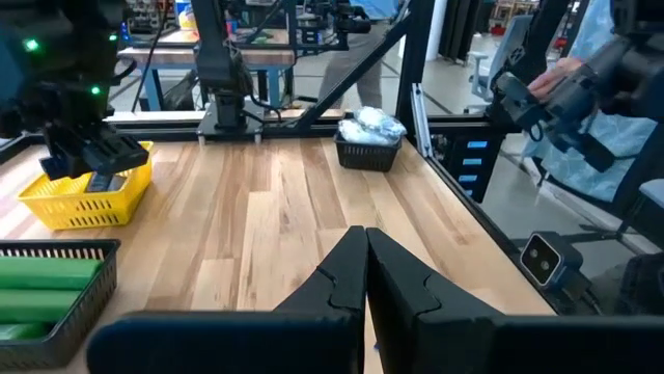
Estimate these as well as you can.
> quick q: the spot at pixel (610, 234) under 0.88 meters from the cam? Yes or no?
No
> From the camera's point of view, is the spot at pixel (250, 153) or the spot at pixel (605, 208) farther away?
The spot at pixel (605, 208)
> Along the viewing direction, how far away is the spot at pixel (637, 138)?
Around 1.81 meters
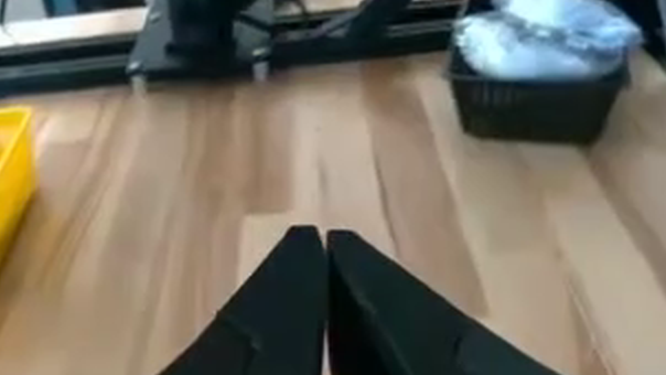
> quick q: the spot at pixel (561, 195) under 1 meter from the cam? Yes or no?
Yes
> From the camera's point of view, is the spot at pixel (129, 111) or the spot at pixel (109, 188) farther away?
The spot at pixel (129, 111)
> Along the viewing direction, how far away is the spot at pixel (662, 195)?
Around 0.45 meters
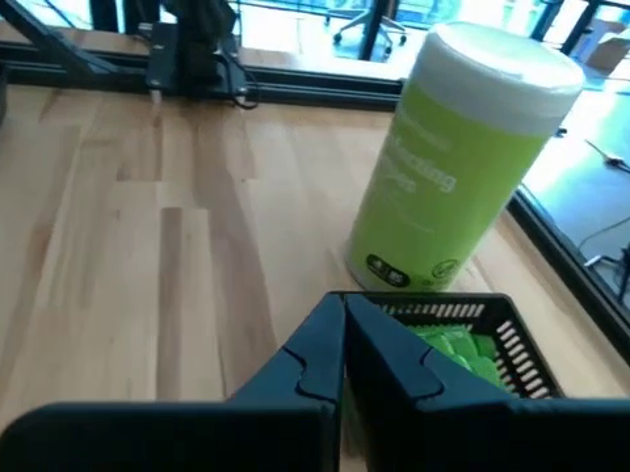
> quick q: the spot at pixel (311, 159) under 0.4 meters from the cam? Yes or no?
No
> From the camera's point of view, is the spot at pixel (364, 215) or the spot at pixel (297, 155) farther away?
The spot at pixel (297, 155)
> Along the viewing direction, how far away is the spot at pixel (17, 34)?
Around 0.56 meters
